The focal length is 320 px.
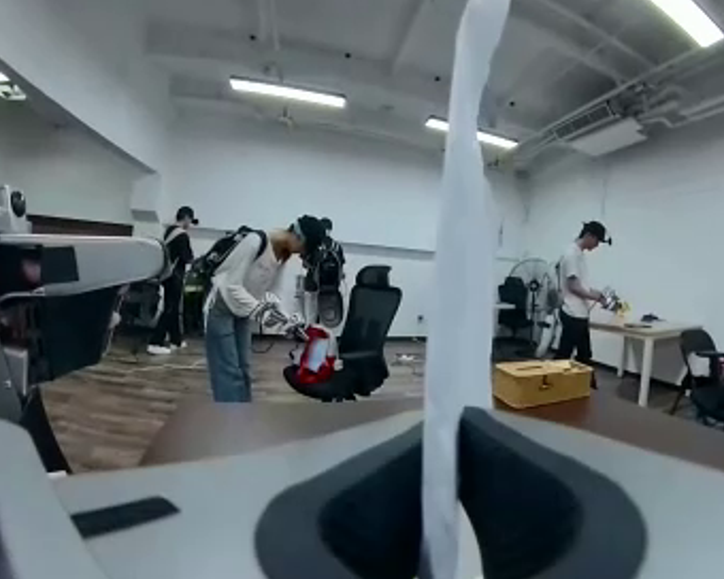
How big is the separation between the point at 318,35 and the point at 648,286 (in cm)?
469.3

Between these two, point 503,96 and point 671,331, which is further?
point 503,96

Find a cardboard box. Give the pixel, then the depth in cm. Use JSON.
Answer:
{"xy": [544, 386], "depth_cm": 80.4}

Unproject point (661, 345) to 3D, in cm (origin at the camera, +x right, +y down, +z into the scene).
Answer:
(313.5, 72.6, 249.2)

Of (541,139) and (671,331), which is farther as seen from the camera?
(541,139)

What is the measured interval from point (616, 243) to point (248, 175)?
5105 millimetres

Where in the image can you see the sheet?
(469, 220)

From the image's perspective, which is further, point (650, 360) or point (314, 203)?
point (314, 203)

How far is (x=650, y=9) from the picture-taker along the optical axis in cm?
140.4

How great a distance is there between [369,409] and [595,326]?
2.751 metres

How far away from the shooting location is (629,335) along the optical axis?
6.936 feet

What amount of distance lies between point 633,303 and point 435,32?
3.815 metres

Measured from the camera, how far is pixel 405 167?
4.802m

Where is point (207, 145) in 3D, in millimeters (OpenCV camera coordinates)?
(-2321, -1981, 4426)

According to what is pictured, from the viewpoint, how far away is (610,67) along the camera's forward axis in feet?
6.800

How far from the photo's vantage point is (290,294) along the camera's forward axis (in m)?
4.731

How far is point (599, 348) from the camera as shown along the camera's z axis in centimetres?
332.7

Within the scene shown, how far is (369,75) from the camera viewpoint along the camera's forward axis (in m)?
3.356

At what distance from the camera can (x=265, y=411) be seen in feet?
2.608
